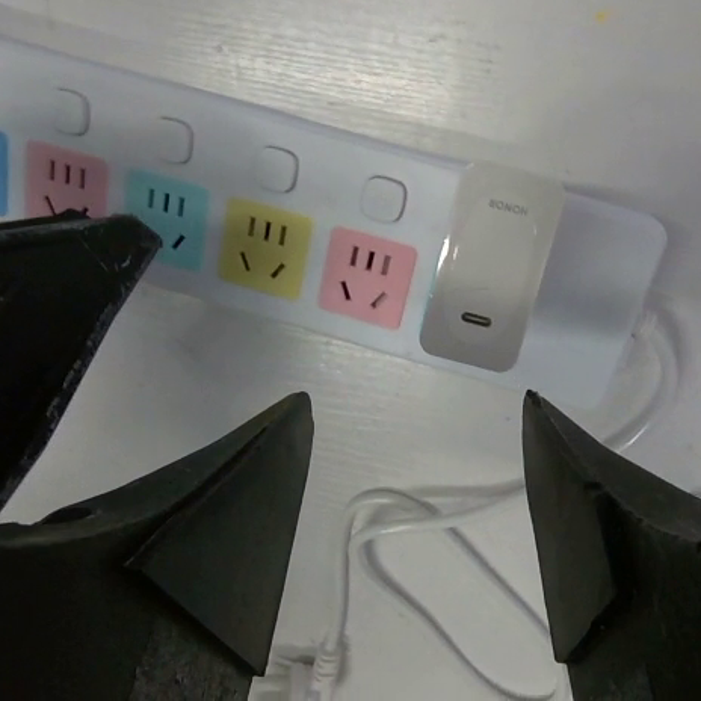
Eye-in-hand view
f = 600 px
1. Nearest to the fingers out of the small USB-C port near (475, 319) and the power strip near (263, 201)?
That's the small USB-C port.
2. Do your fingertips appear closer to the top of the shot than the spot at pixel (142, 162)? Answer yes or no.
No.
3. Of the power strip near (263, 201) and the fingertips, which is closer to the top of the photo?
The power strip near (263, 201) is closer to the top edge than the fingertips.
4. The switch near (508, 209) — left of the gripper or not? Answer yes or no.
No
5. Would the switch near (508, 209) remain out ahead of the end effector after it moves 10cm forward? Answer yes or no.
No
